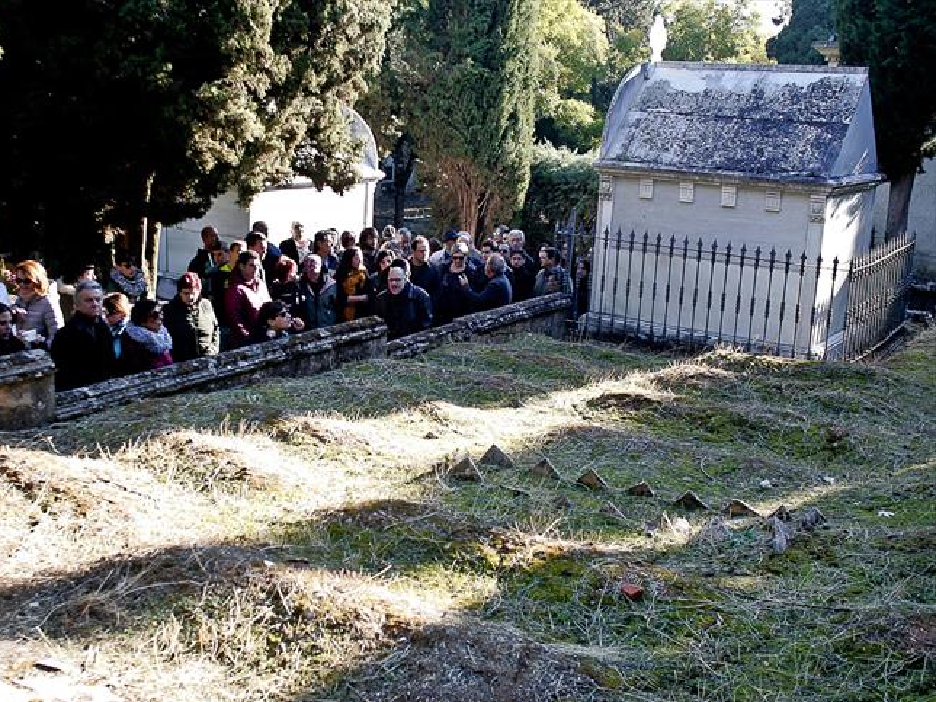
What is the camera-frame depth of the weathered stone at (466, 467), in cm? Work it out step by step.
Edge pixels: (447, 474), (481, 474)
True size across the line of sight ~ 21.7 cm
Size in pixels = 481 - 447 = 34 px
Focal length ~ 1190 px
Depth = focal length * true size / size in pixels = 1190 * 21.7 / 34 = 759.5 cm
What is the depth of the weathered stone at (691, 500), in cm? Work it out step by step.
Edge pixels: (676, 498), (709, 508)
True size across the line of sight ~ 22.0 cm
Size in pixels = sqrt((709 - 676)**2 + (508 - 498)**2) = 34 px
Depth = focal length * true size / size in pixels = 1190 * 22.0 / 34 = 770.0 cm
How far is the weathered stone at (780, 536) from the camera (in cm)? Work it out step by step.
Edge pixels: (777, 518), (779, 554)
True size across the line of sight ~ 20.0 cm
Size in pixels = sqrt((779 - 777)**2 + (554 - 518)**2) = 36 px
Depth = focal length * true size / size in pixels = 1190 * 20.0 / 36 = 661.1 cm
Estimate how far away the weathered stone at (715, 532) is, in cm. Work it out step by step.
Edge pixels: (694, 535), (731, 535)
True size across the line of sight ~ 21.1 cm
Size in pixels = 731 - 694 = 37 px
Depth = focal length * true size / size in pixels = 1190 * 21.1 / 37 = 678.6 cm
